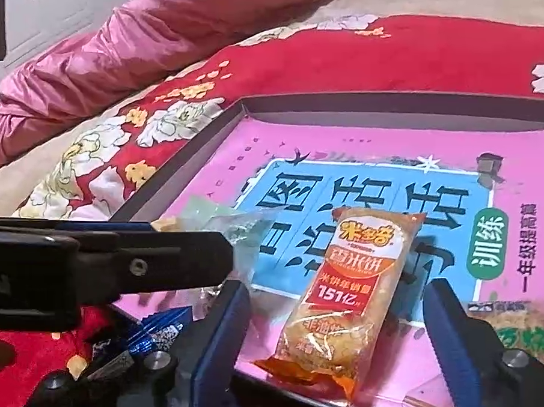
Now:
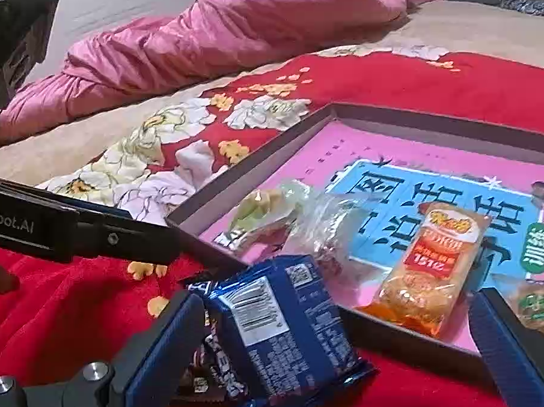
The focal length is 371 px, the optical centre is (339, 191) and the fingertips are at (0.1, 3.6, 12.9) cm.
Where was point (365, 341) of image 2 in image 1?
[271, 403]
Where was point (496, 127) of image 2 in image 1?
[431, 95]
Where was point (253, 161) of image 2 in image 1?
[157, 183]
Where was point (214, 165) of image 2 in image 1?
[125, 193]
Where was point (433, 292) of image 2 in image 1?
[344, 337]
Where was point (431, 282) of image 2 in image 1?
[341, 323]
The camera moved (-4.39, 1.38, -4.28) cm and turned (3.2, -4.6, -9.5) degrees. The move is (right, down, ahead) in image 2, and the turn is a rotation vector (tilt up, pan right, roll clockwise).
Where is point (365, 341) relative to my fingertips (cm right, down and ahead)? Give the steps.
Match in image 1: (271, 403)
Lens distortion: too large to triangulate
Depth ≈ 16.8 cm
Right of the camera ≈ 1.3 cm
Down from the camera ≈ 7.2 cm
From the fingertips = (right, down, depth) - fingertips = (1.3, 7.2, 16.8) - (0.1, 3.6, 12.9) = (1.2, 3.6, 3.9) cm
Would closing now pinch that exact spot? no
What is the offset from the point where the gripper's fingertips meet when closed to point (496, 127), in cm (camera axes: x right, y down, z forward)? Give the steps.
Match in image 1: (431, 95)
Lens distortion: too large to triangulate
Depth ≈ 30.9 cm
Right of the camera ≈ 14.2 cm
Down from the camera ≈ -5.8 cm
From the fingertips = (right, down, depth) - fingertips = (14.2, -5.8, 30.9) - (0.1, 3.6, 12.9) = (14.1, -9.4, 18.0) cm
Would closing now pinch that exact spot? no
